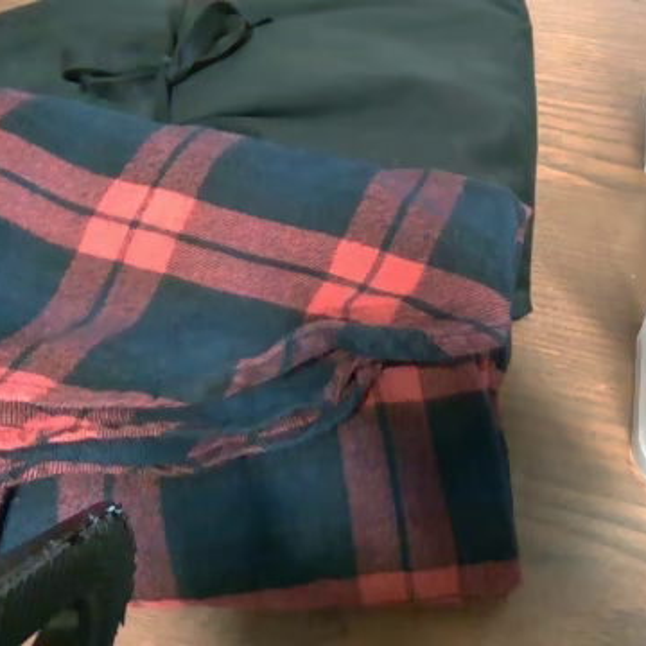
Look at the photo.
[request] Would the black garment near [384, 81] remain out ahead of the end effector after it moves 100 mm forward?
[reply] yes
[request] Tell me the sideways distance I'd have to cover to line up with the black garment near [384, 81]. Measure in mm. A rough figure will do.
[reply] left 5
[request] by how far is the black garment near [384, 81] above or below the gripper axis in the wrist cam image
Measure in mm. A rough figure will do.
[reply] up 56
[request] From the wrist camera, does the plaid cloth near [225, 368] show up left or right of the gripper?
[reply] left
